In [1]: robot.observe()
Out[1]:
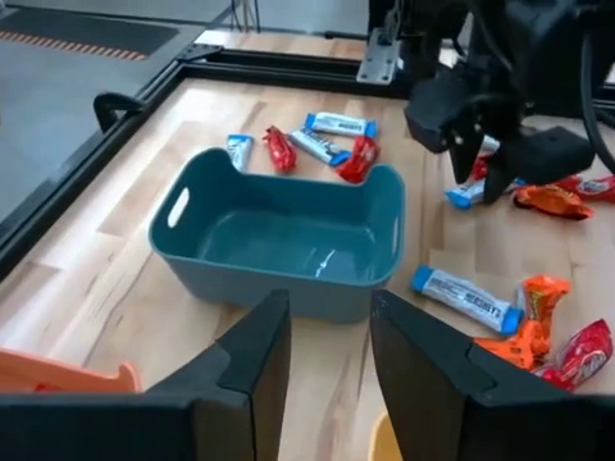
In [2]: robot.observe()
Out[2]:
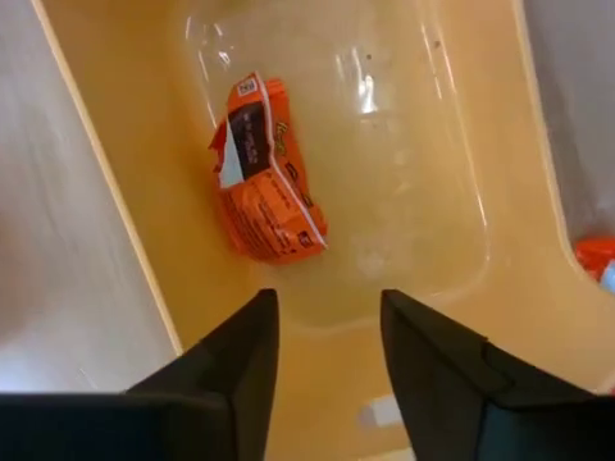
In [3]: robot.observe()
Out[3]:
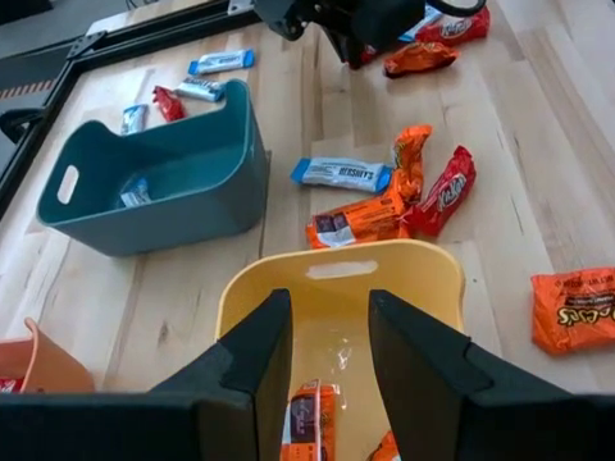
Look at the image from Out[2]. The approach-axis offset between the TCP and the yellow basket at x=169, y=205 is 48 mm.
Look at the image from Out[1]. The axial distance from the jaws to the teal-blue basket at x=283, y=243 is 297 mm.
